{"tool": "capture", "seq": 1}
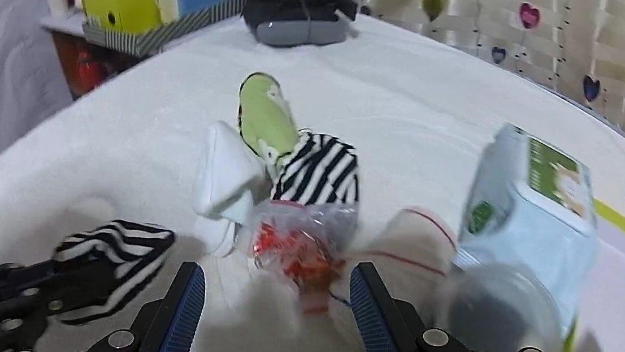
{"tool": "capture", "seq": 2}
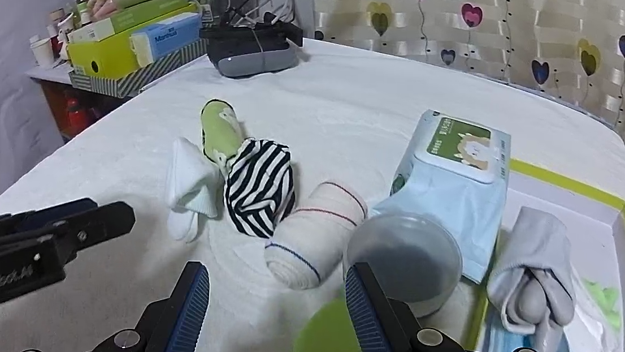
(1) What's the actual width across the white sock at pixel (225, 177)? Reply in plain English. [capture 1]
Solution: From the image, the width of the white sock at pixel (225, 177) is estimated at 3.6 centimetres.
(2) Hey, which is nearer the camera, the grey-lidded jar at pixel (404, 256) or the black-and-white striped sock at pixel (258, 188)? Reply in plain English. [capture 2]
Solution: Of the grey-lidded jar at pixel (404, 256) and the black-and-white striped sock at pixel (258, 188), nearest the camera position is the grey-lidded jar.
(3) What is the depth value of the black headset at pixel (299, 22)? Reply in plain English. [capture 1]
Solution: The black headset at pixel (299, 22) appears at a camera distance of 42.8 centimetres.
